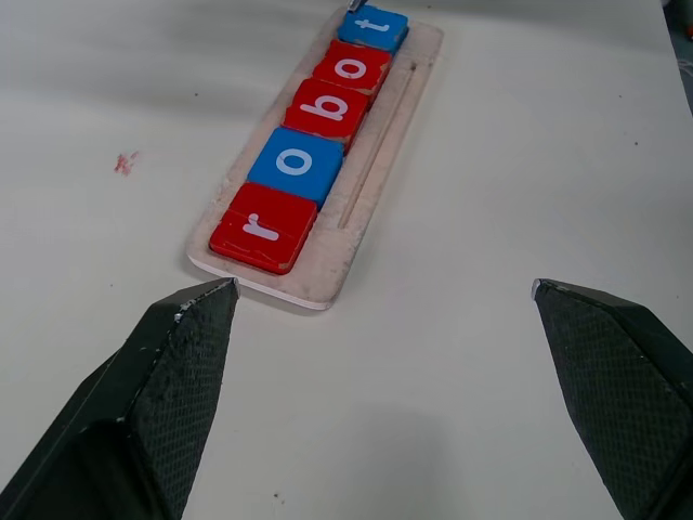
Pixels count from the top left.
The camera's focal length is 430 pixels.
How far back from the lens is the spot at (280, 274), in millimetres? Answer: 149 millimetres
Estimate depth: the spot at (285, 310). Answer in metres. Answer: 0.148 metres
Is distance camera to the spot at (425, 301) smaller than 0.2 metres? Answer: Yes
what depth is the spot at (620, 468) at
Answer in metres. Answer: 0.071 metres
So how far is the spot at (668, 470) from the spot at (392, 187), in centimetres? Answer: 13.3 centimetres
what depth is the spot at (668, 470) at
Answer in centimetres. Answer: 6.0 centimetres
